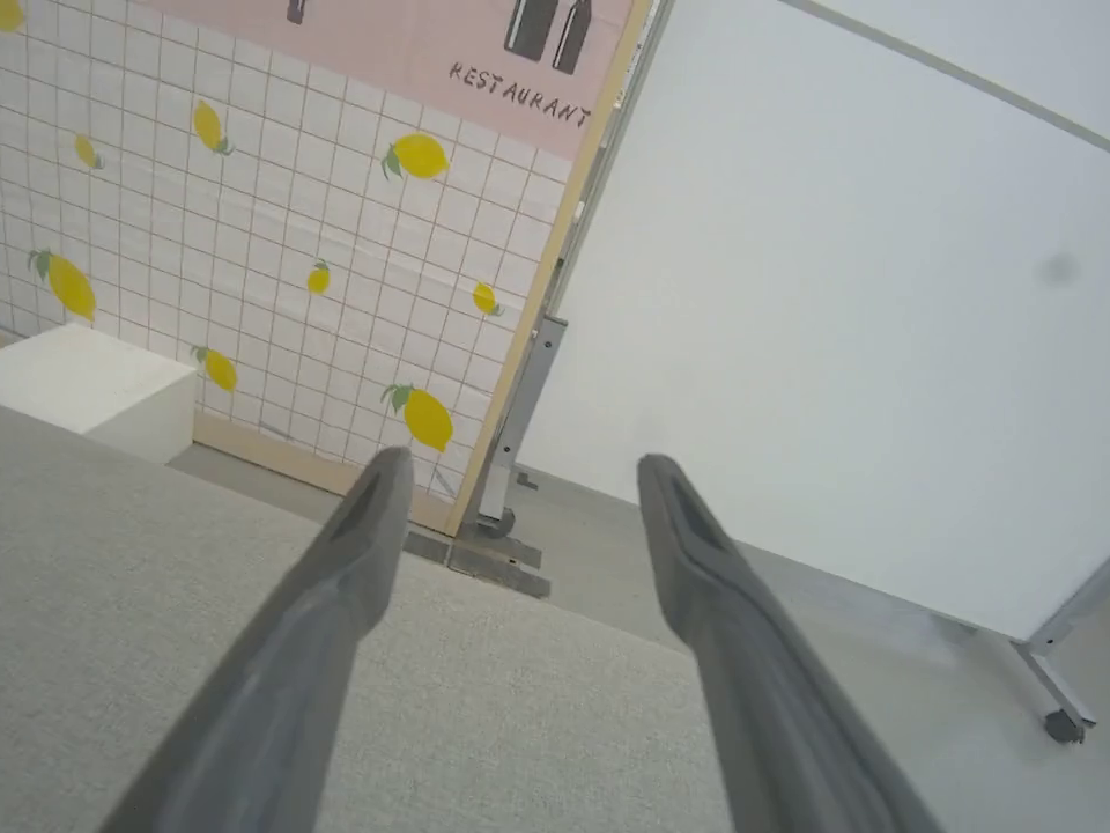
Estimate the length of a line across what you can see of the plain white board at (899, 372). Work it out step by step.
True span ≈ 81.1 cm
Edges: (829, 571), (997, 101)
Apparent span = √((997 - 829)² + (571 - 101)²) = 499 px
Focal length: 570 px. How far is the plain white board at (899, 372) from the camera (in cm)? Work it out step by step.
Distance = focal length · true span / apparent span = 570 · 81.1 / 499 = 92.6 cm
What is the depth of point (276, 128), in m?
0.718
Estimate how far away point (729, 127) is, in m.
0.801
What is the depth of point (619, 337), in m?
0.955
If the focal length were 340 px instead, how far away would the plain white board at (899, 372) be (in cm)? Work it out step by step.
Distance = focal length · true span / apparent span = 340 · 81.1 / 499 = 55.3 cm
